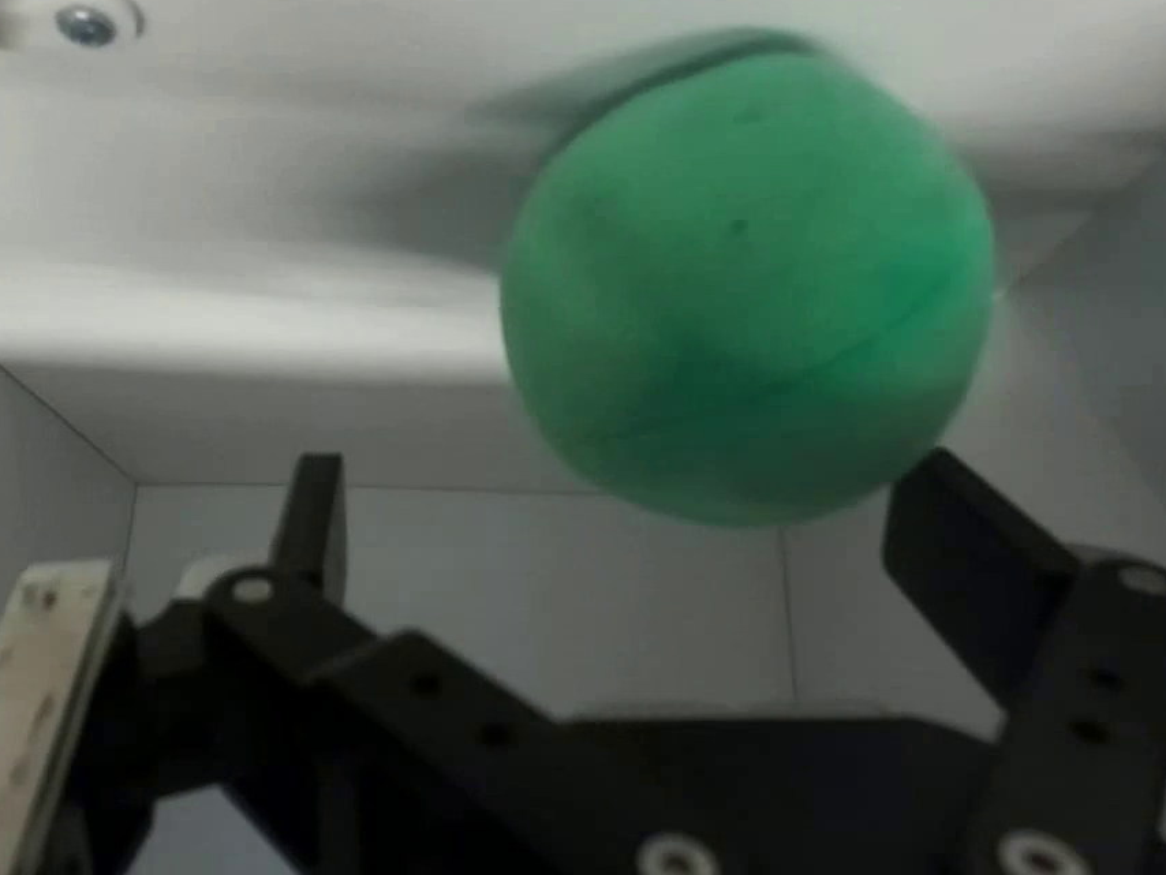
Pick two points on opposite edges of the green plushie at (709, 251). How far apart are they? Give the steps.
Real size ≈ 6.7 cm
Edges: (596, 122), (902, 472)
Size in the image = √((902 - 596)² + (472 - 122)²) = 465 px
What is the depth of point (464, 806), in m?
0.078
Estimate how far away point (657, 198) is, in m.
0.135
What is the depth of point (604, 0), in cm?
13.3
